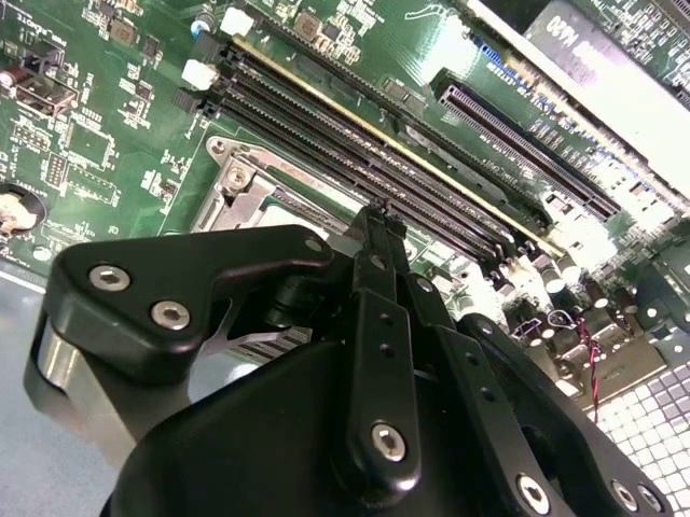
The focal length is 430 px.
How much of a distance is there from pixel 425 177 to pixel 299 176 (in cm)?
5.1

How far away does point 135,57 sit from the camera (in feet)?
0.495

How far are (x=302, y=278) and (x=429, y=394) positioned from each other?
0.040 meters

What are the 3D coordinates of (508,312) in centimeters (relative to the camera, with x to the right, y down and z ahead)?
(8.5, 2.9, 22.0)

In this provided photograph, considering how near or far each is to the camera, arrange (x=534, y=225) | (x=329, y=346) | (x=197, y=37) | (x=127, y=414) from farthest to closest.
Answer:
(x=534, y=225)
(x=197, y=37)
(x=329, y=346)
(x=127, y=414)

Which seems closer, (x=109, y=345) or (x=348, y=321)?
(x=109, y=345)

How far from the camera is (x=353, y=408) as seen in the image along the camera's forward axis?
6.7cm

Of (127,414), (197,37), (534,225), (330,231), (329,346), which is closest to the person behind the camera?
(127,414)

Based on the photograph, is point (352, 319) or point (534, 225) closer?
point (352, 319)

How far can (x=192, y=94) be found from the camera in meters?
0.141

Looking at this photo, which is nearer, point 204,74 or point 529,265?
point 204,74

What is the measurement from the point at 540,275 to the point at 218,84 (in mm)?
165

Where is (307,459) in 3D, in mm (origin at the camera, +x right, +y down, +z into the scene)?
(-5, 30, 63)

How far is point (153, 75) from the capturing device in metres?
0.155

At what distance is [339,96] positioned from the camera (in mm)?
131

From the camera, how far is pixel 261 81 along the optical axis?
0.153 metres

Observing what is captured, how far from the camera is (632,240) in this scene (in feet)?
0.624

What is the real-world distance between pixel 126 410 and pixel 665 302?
0.749 feet

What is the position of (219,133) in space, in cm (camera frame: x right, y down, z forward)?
(-4.9, -4.9, 16.7)

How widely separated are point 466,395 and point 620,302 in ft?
0.547

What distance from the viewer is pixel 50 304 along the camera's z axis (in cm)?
6.9

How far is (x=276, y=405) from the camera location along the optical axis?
7.0cm

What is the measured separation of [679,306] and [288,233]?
186 millimetres
